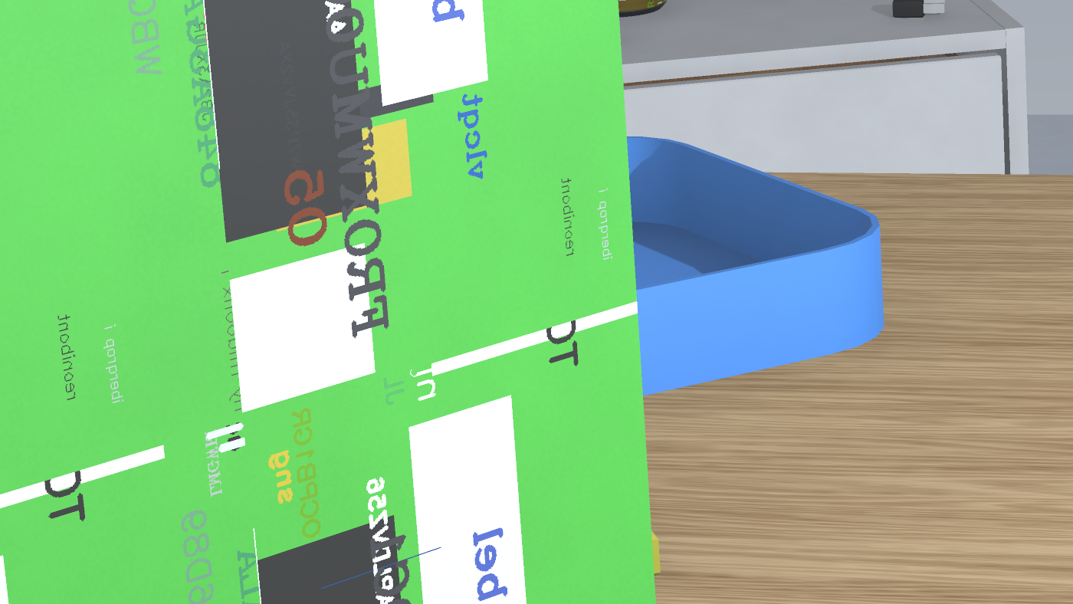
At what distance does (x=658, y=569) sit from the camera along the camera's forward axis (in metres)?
1.018

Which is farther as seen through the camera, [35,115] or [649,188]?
[649,188]

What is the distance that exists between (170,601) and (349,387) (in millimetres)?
49

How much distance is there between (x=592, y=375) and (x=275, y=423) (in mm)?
72

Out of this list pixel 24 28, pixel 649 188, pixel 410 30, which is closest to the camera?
pixel 24 28

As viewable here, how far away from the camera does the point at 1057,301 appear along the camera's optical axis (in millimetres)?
1255

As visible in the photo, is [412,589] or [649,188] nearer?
[412,589]

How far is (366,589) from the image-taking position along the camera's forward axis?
64.0cm

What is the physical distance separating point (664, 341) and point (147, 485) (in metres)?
0.587

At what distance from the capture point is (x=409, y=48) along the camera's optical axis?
2.050 ft

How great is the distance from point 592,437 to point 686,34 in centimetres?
186.8

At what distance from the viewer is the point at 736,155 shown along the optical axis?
96.65 inches

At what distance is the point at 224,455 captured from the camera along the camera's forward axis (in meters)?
0.614

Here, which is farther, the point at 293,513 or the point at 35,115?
the point at 293,513

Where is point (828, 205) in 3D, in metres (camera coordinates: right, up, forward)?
(0.103, 0.034, 1.268)

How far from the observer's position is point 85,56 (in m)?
0.583

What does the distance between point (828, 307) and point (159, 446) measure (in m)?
0.625

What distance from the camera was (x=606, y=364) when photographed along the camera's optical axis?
2.189ft

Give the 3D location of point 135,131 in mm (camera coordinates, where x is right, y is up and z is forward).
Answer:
(-66, 28, 591)

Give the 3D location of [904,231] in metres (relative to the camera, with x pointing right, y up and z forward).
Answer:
(0.138, 0.026, 1.356)

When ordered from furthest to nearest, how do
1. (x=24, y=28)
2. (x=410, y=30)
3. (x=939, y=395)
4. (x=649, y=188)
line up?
1. (x=649, y=188)
2. (x=939, y=395)
3. (x=410, y=30)
4. (x=24, y=28)

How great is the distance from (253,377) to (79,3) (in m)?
0.075

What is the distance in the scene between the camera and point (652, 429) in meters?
1.149
